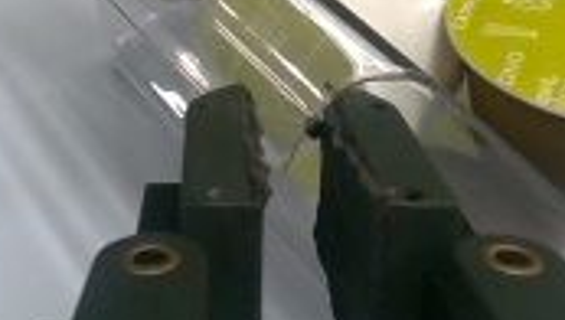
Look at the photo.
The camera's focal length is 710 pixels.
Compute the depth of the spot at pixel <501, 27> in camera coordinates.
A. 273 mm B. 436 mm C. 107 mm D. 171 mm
C
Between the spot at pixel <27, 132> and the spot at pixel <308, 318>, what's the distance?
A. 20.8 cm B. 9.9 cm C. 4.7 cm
B
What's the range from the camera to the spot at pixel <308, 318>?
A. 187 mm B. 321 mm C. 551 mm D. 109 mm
A
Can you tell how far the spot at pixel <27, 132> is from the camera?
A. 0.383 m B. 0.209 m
B
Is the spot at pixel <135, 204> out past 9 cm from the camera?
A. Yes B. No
A
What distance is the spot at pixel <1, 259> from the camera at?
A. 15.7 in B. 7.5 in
B
